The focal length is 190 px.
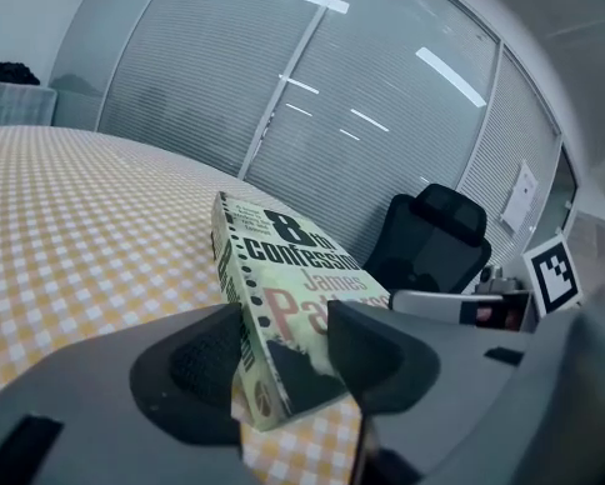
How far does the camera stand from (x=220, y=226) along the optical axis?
189mm

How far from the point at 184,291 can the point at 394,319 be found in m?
0.170

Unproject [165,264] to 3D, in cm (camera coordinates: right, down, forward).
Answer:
(-14.1, 2.7, 16.8)

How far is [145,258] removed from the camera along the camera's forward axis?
158 mm

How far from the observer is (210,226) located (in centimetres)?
27.8

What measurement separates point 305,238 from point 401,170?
87.0 cm

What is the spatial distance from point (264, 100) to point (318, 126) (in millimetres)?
285

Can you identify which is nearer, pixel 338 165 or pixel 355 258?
pixel 338 165

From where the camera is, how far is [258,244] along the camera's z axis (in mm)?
172

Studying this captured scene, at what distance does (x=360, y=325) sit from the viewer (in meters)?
0.078

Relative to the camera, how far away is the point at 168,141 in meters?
0.752

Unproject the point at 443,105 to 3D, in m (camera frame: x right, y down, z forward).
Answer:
(0.767, -0.676, 0.720)

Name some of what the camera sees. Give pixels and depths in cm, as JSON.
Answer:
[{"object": "paperback", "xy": [285, 269], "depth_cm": 15.9}]

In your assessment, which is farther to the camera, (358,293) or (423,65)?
(423,65)

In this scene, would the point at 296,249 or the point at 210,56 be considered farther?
the point at 210,56

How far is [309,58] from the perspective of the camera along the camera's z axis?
0.629 m

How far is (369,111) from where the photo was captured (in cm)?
74.4

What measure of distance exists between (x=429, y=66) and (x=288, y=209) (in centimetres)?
106.0
